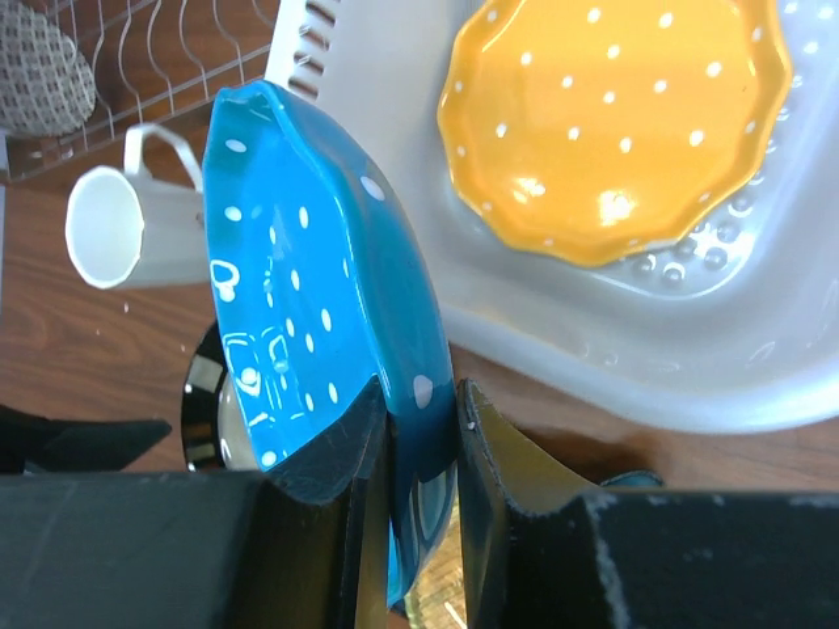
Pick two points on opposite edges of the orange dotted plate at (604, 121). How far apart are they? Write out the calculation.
Actual span ≈ 18.7 cm
Edges: (442, 133), (770, 133)
Apparent span = 770 - 442 = 328 px
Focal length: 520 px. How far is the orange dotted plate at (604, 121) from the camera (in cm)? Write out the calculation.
Depth = focal length × actual span / apparent span = 520 × 18.7 / 328 = 29.6 cm
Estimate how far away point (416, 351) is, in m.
0.12
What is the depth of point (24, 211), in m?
0.58
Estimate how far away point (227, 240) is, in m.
0.23
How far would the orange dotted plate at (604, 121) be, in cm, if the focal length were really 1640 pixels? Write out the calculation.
Depth = focal length × actual span / apparent span = 1640 × 18.7 / 328 = 93.5 cm
